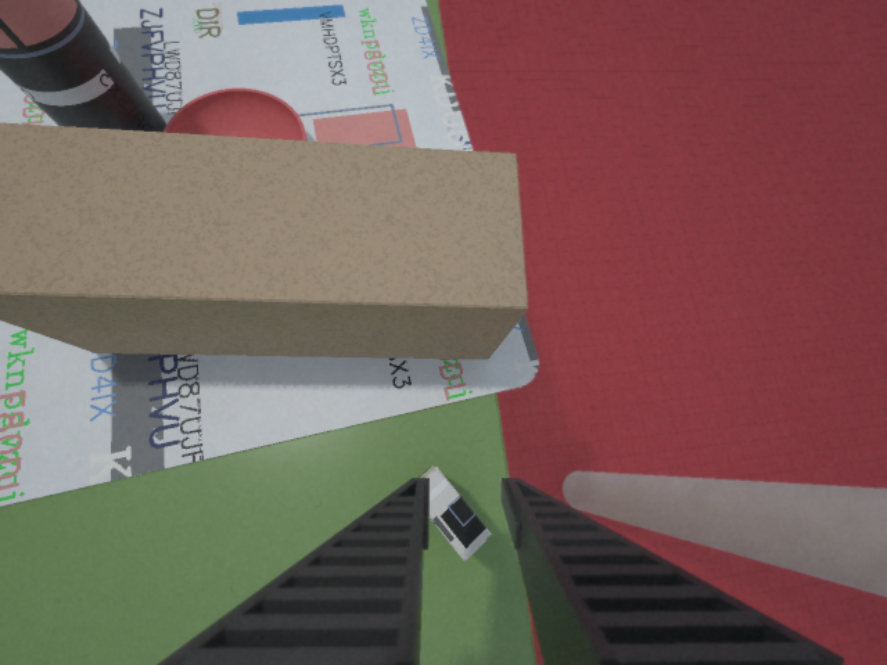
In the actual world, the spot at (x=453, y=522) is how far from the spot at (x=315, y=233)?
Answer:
13.9 centimetres.
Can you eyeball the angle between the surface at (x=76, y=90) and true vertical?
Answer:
0°.
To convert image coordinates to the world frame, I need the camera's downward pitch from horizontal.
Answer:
71°.
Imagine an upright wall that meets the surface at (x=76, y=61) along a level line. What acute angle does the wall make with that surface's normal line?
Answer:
90°.
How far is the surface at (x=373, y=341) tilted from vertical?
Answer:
0°.
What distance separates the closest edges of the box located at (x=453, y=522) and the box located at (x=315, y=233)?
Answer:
6.3 centimetres.
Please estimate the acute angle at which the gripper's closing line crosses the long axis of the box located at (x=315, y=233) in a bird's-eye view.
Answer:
0°.
